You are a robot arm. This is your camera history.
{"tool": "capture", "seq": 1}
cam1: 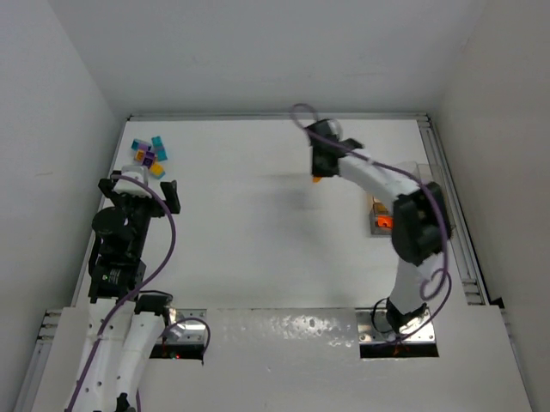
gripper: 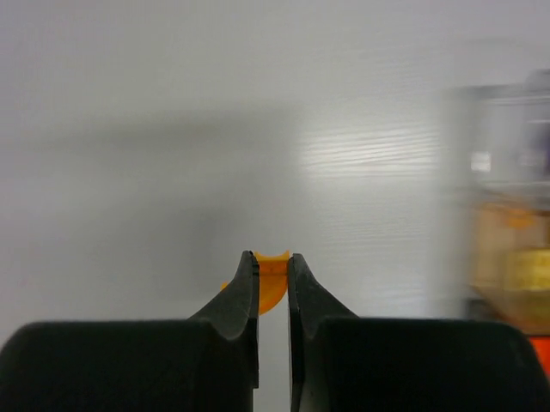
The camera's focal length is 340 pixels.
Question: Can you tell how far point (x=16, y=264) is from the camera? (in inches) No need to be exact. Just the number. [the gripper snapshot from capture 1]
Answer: 10

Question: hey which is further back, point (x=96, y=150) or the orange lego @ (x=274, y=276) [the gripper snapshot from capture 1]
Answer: point (x=96, y=150)

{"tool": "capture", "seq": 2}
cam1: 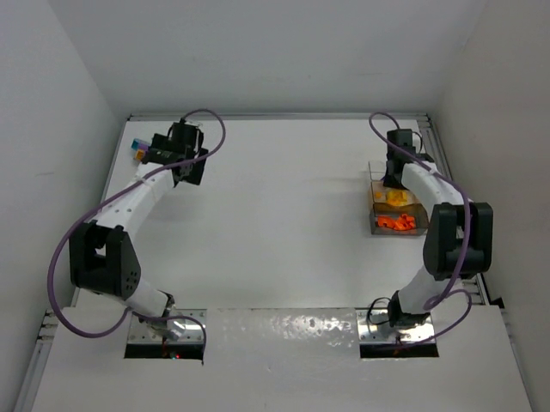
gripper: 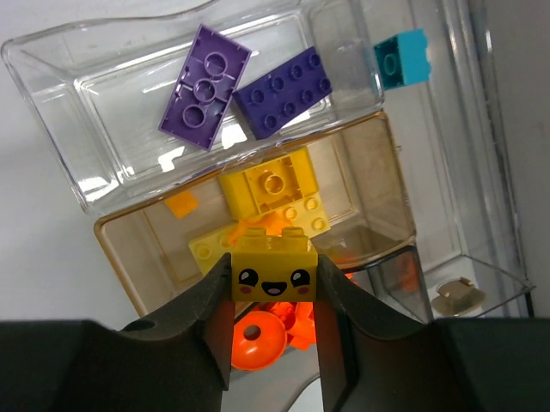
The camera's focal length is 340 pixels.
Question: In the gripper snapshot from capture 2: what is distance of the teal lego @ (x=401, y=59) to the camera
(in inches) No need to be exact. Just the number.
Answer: 8

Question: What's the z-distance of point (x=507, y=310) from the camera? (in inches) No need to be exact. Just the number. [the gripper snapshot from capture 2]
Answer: 13

